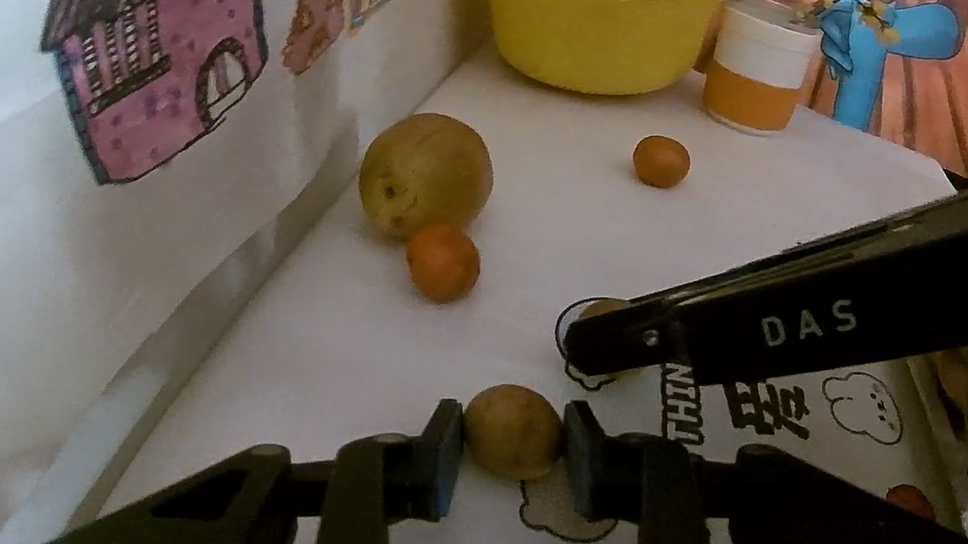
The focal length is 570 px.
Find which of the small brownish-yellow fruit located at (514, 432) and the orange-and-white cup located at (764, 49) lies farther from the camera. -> the orange-and-white cup
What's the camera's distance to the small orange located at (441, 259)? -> 0.207 m
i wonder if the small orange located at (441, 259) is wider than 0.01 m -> yes
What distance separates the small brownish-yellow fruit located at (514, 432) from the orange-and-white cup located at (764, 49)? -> 0.362 m
